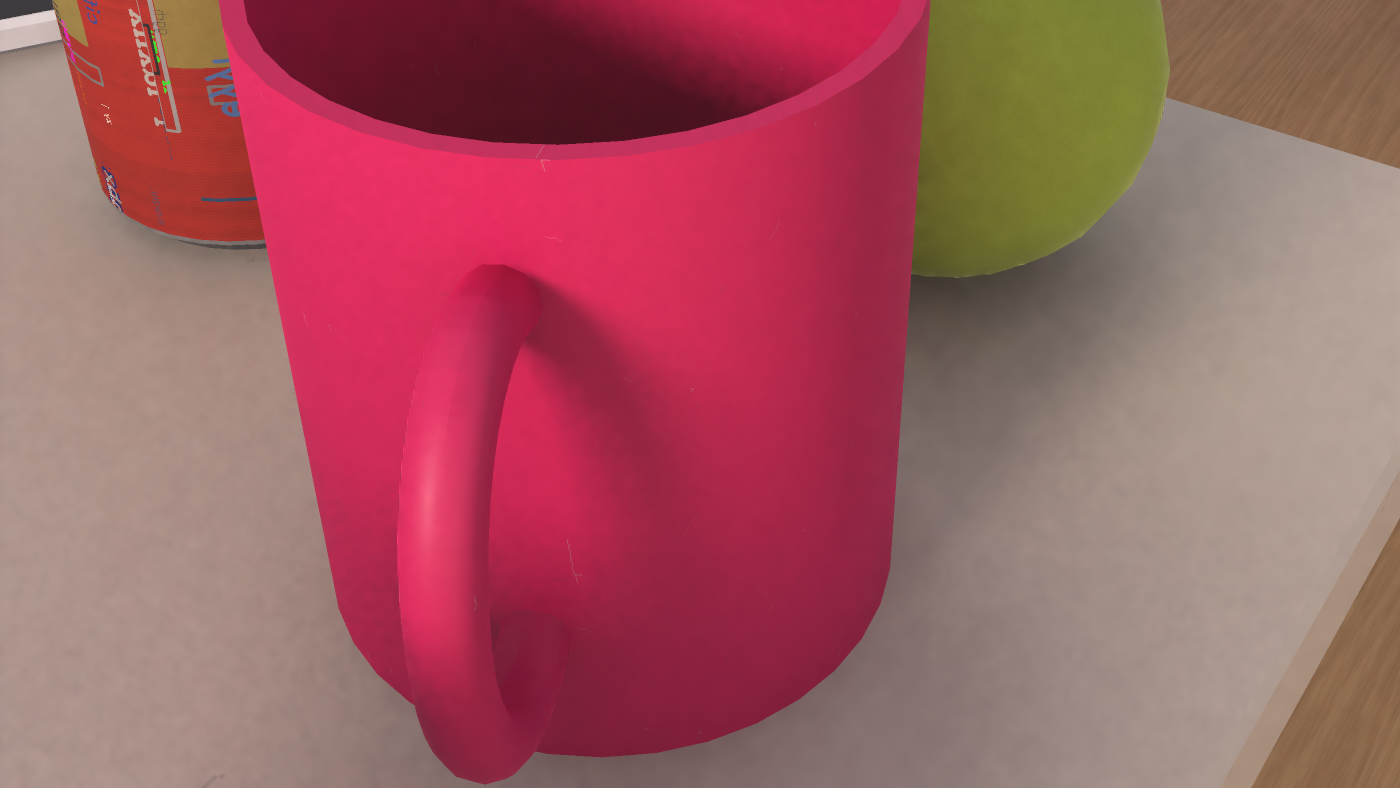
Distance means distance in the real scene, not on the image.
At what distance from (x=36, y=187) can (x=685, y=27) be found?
162mm

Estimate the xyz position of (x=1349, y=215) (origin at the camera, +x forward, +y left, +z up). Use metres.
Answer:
(0.376, -0.127, 0.035)

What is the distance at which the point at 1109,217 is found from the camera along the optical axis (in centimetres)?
37.7

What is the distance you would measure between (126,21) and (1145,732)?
209 millimetres

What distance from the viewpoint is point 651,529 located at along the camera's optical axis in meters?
0.249

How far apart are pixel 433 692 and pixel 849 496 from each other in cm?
7.6

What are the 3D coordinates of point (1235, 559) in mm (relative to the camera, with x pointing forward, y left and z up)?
(306, -85, -26)

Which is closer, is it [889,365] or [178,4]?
[889,365]

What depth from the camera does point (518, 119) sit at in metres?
0.307

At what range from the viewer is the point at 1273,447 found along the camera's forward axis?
12.83 inches

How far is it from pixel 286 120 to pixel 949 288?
0.545 feet

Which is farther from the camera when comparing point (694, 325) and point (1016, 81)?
point (1016, 81)

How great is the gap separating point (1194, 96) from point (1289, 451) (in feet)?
4.847

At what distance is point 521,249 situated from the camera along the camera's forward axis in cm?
21.9

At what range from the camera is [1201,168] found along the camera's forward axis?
389mm

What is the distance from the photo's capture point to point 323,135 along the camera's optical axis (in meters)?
0.220

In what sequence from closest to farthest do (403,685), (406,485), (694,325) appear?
(406,485) < (694,325) < (403,685)

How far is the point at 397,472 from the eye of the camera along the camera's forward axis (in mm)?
252

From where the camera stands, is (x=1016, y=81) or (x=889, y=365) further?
(x=1016, y=81)

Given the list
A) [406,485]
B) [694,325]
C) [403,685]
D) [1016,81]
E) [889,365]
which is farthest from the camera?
[1016,81]

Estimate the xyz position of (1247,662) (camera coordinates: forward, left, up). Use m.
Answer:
(0.290, -0.082, -0.040)

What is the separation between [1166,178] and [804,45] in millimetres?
128

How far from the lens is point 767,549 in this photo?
0.260 m
